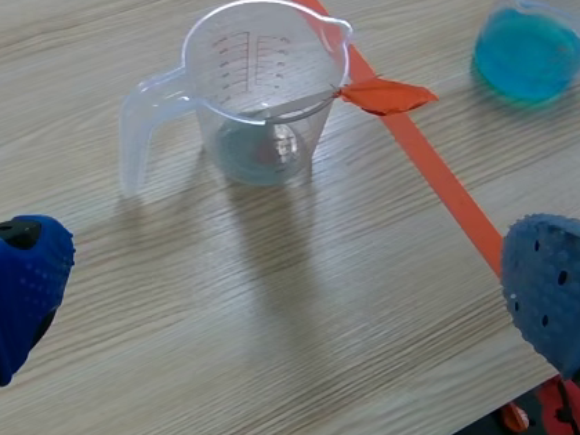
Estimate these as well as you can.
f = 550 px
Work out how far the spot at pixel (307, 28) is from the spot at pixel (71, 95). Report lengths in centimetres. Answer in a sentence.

The segment joining the spot at pixel (307, 28) and the spot at pixel (71, 95) has a length of 18.9 centimetres.

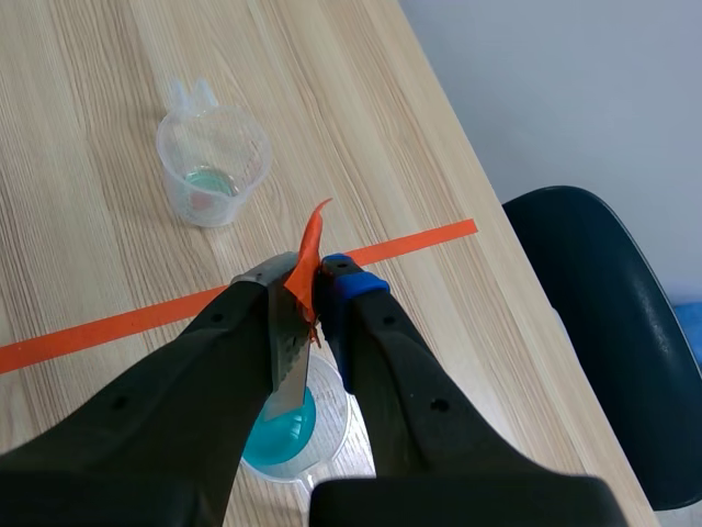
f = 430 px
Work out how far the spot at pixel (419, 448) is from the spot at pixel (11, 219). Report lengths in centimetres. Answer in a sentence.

The segment joining the spot at pixel (419, 448) and the spot at pixel (11, 219) has a length of 43.5 centimetres.

